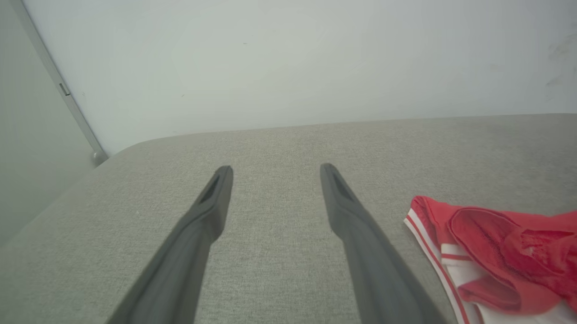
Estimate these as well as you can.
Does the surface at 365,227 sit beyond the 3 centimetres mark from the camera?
yes
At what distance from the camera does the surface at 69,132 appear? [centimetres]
64 centimetres
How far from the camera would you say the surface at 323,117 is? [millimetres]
652 millimetres
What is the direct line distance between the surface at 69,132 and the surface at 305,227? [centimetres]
81 centimetres
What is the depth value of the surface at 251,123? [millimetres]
667 millimetres
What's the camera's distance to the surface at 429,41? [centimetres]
55 centimetres
